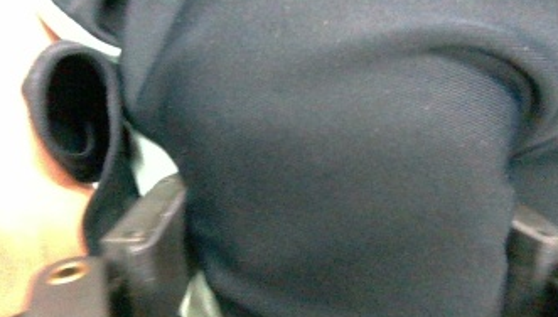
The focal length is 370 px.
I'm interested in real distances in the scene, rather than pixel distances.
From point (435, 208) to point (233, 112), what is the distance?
0.046 meters

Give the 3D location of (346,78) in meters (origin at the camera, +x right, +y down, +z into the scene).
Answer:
(0.013, -0.016, 0.073)

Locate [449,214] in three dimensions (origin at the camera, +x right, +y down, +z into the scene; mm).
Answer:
(34, 11, 71)

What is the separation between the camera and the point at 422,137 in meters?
0.070

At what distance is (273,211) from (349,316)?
28 millimetres

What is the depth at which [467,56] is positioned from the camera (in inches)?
2.88

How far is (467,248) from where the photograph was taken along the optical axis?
7.1cm

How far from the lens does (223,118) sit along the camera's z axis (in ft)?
0.260

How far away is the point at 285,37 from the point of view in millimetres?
75

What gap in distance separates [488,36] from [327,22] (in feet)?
0.103

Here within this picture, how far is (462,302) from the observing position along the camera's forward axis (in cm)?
7.3

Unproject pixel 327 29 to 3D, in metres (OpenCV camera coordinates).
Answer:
(0.010, -0.025, 0.073)

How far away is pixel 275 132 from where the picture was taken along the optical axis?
0.244 feet

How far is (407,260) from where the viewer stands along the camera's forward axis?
2.89 inches

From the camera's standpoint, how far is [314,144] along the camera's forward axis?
0.073 meters
